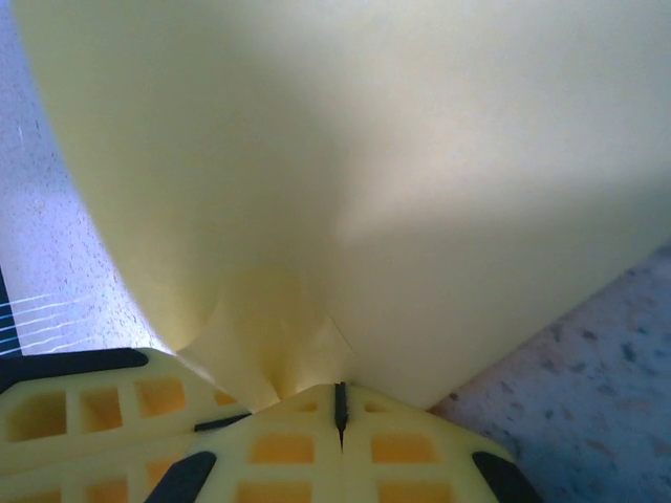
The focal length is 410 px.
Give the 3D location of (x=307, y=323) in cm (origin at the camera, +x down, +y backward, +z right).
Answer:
(1.6, -9.6, -0.7)

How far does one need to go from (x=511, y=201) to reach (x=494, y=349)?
2.5 centimetres

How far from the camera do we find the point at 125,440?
0.274ft

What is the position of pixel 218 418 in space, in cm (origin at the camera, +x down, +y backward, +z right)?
(3.8, -9.5, -2.8)

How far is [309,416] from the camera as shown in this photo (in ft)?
0.246

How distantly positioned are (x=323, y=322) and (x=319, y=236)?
0.065 feet

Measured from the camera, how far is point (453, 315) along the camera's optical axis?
2.82 inches

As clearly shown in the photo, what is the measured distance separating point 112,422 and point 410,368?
0.069m

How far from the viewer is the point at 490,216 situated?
6.3cm

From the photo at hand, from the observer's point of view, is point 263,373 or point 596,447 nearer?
point 596,447

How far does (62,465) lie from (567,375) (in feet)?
0.295

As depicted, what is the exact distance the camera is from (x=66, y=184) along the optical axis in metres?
0.236

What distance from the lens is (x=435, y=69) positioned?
64 mm

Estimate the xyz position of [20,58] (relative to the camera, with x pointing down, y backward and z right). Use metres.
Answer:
(-0.122, -0.250, -0.195)

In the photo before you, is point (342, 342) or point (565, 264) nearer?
point (565, 264)

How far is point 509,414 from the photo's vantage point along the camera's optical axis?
0.069 meters

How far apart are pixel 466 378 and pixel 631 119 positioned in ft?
0.154

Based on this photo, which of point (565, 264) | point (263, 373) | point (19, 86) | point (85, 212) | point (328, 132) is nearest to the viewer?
point (565, 264)

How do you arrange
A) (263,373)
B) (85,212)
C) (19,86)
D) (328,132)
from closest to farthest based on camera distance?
(328,132), (263,373), (85,212), (19,86)

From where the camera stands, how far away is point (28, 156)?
0.293 m

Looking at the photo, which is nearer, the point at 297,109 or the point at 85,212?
the point at 297,109

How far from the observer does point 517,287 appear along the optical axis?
63 millimetres

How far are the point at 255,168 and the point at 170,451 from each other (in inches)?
2.54
